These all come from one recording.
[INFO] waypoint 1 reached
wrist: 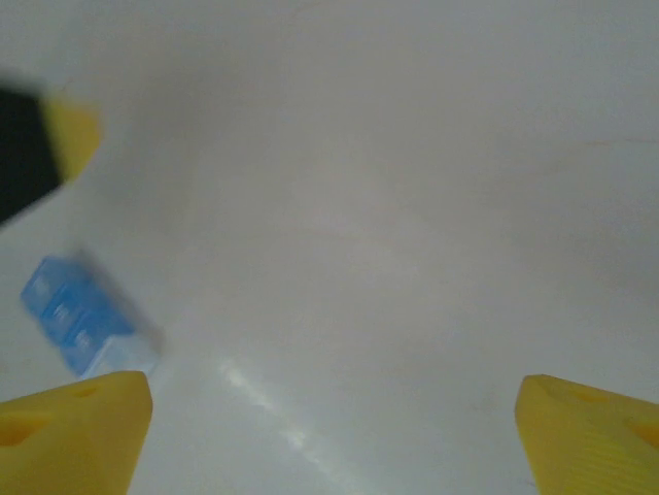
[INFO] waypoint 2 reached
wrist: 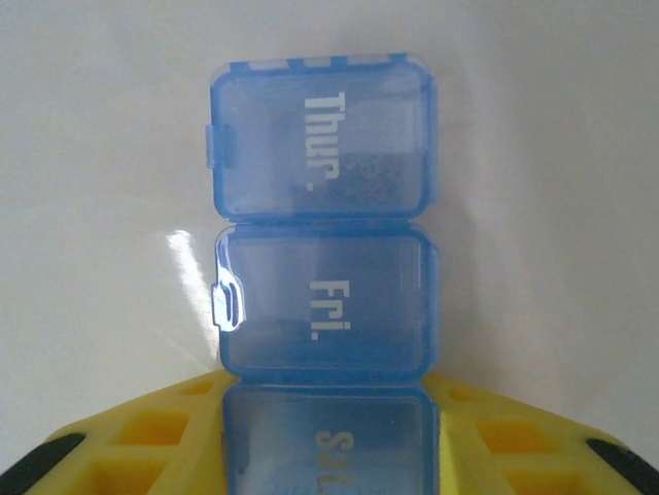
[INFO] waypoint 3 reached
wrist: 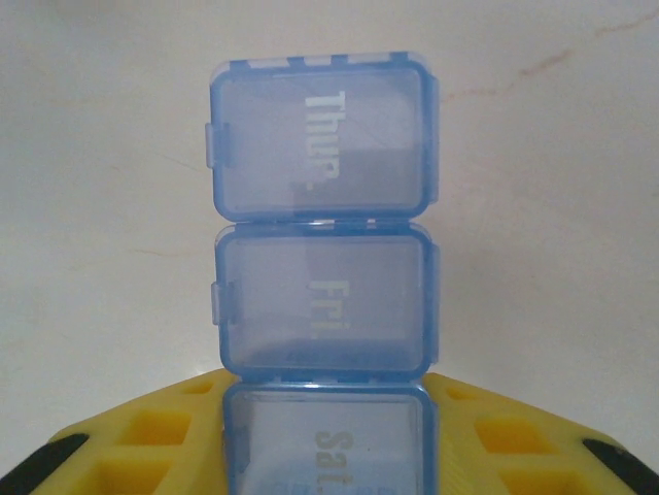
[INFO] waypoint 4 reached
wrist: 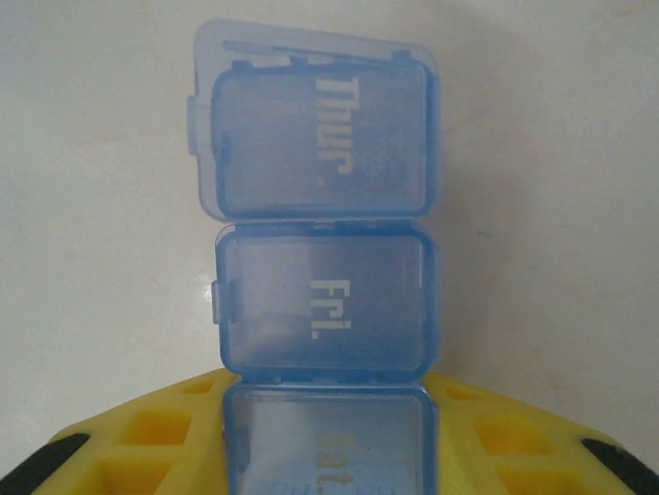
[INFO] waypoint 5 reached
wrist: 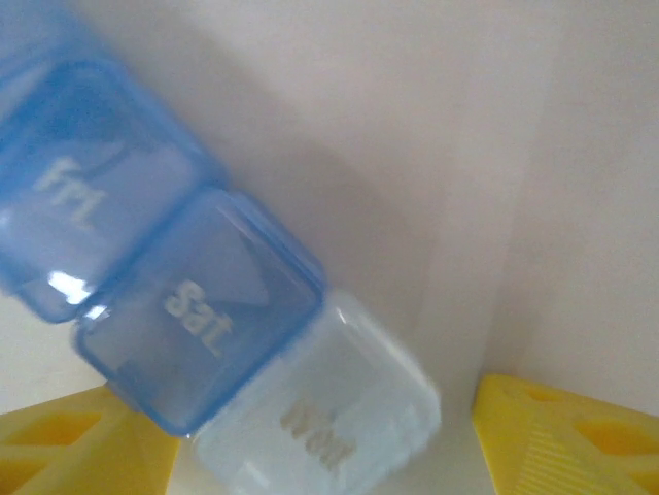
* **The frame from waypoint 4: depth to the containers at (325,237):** 7.0 centimetres
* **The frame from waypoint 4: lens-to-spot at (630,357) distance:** 8.5 centimetres
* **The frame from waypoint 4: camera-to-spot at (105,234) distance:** 12.6 centimetres
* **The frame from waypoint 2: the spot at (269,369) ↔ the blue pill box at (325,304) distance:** 1.5 centimetres
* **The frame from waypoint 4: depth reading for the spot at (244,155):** 7.3 centimetres
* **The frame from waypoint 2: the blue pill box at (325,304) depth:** 6.9 centimetres
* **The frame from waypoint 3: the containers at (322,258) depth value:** 7.0 centimetres
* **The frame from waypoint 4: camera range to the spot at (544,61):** 8.6 centimetres
